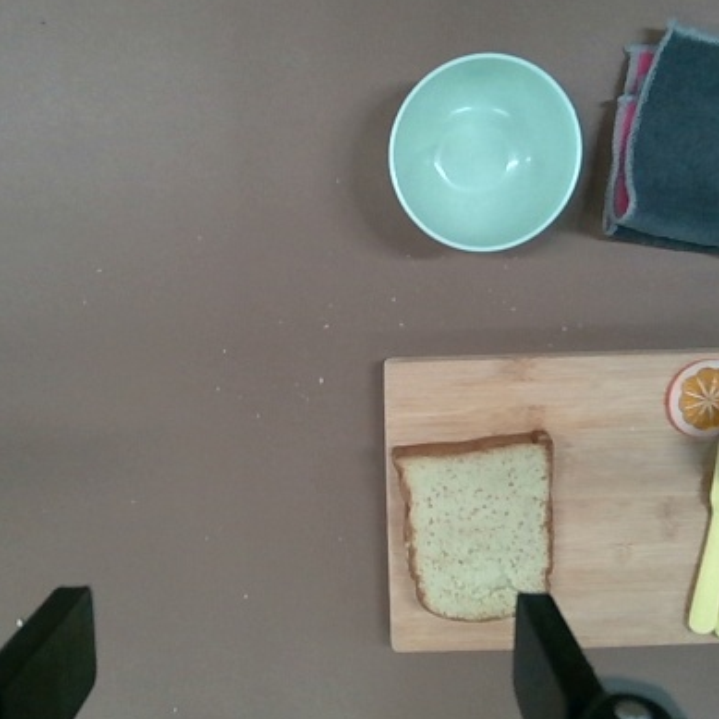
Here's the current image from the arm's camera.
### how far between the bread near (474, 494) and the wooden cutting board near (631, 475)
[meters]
0.119 m.

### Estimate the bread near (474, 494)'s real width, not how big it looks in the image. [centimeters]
10.7 cm.

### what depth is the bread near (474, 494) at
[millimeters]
522 mm.

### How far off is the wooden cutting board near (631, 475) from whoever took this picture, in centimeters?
53.1 cm.

